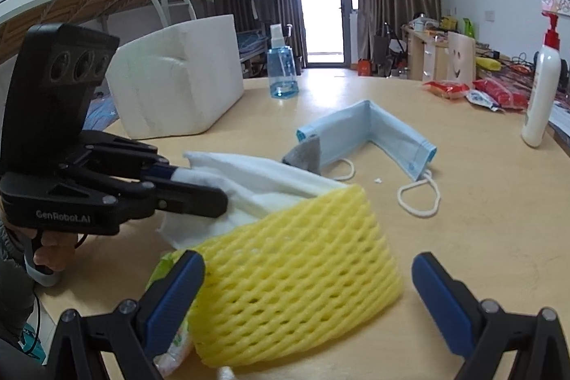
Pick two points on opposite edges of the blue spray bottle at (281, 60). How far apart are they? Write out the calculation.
Real size: about 4.5 cm
Edges: (266, 63), (294, 59)
Size in pixels = sqrt((294 - 266)^2 + (63 - 59)^2) = 28 px
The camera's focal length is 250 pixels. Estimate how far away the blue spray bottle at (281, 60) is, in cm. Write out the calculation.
Distance = focal length * real size / size in pixels = 250 * 4.5 / 28 = 40.2 cm
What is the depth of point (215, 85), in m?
0.34
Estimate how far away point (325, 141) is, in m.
0.22
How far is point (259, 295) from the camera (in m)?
0.10
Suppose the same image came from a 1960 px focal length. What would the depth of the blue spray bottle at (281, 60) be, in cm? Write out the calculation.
Distance = focal length * real size / size in pixels = 1960 * 4.5 / 28 = 315.0 cm
